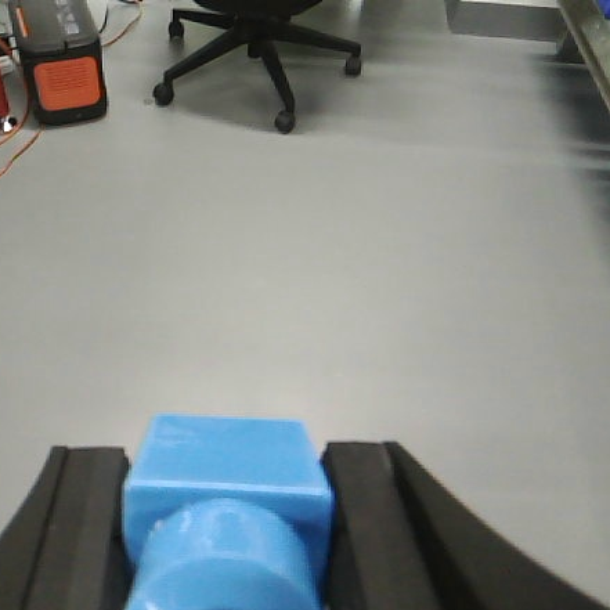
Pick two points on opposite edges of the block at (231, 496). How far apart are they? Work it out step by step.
Real span ≈ 3.2 cm
Opposite edges: (127, 476), (331, 515)
Span in the image = √((331 − 127)² + (515 − 476)²) = 208 px
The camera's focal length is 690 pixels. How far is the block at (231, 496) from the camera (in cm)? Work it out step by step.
Distance = focal length × real span / span in the image = 690 × 3.2 / 208 = 10.6 cm
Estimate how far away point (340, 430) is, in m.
1.34
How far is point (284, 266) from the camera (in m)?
1.62
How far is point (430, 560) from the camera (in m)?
0.10
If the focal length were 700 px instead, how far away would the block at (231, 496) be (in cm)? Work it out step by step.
Distance = focal length × real span / span in the image = 700 × 3.2 / 208 = 10.8 cm
